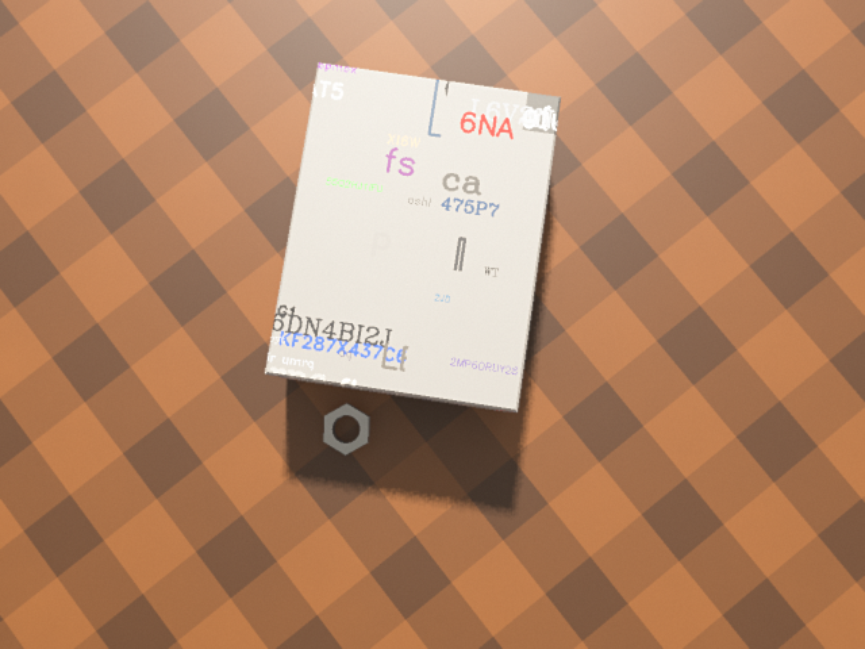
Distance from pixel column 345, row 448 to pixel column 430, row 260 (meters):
0.077m
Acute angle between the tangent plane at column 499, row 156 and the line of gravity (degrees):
90°
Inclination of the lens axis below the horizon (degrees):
84°
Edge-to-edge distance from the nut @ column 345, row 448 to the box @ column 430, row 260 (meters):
0.006m
